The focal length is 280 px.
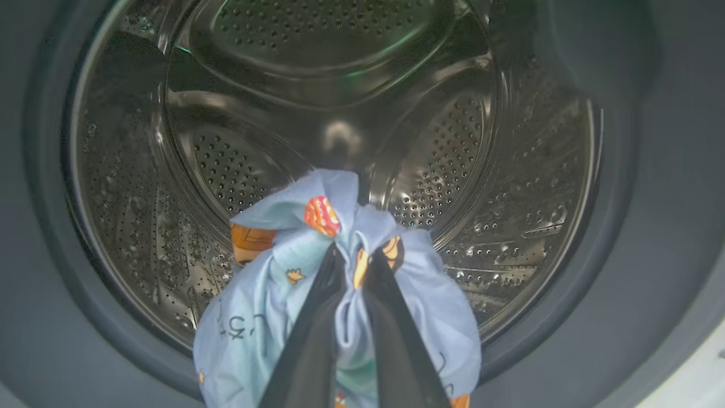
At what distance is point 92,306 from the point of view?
151 mm

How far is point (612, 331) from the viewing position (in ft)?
0.441

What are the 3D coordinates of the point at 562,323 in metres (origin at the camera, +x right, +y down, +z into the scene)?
(0.122, 0.076, 0.164)

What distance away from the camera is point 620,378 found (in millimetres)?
124

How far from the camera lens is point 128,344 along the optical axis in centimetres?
16.4

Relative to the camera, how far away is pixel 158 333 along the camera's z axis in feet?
0.640

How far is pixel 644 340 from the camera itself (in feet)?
0.389

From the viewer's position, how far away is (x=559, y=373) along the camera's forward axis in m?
0.153

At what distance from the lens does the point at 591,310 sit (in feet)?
0.493

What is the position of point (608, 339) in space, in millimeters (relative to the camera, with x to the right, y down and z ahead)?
(126, 72, 135)

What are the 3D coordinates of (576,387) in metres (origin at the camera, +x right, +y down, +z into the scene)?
(0.115, 0.101, 0.141)

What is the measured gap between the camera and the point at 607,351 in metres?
0.134
